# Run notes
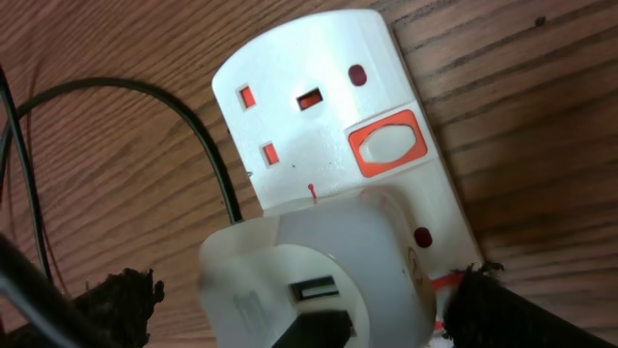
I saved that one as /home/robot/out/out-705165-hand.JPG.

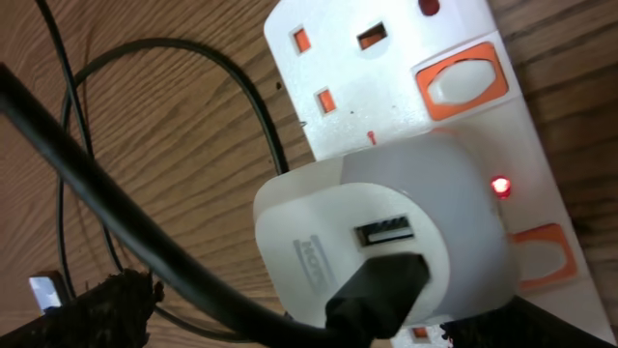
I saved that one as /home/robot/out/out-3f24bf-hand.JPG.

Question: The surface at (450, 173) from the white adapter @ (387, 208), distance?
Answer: About 1.5 centimetres, straight-line.

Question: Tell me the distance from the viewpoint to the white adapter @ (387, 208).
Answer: 6.9 centimetres from the camera.

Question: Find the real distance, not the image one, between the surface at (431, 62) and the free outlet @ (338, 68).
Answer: I'd say 2.8 centimetres.

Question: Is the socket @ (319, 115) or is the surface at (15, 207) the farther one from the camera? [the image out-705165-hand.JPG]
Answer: The surface at (15, 207) is more distant.

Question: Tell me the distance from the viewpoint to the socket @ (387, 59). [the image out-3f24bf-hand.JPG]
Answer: Approximately 9.3 centimetres.

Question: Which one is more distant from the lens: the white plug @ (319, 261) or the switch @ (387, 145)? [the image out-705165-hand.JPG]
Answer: The switch is deeper.

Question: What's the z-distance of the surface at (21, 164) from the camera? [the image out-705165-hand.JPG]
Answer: 22.8 centimetres.

